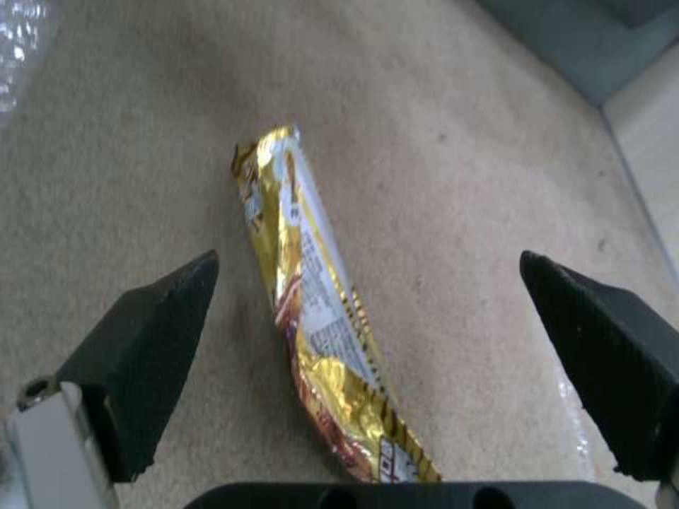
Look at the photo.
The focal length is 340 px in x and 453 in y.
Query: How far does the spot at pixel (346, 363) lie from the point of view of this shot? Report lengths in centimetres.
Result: roughly 18.9 cm
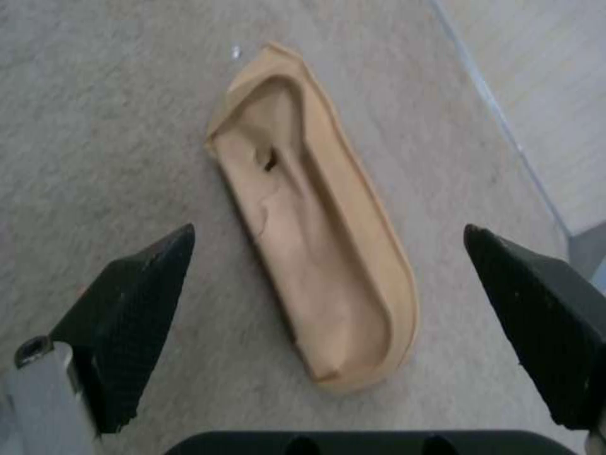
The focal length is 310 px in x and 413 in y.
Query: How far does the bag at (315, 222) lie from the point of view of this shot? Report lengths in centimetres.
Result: roughly 21.5 cm
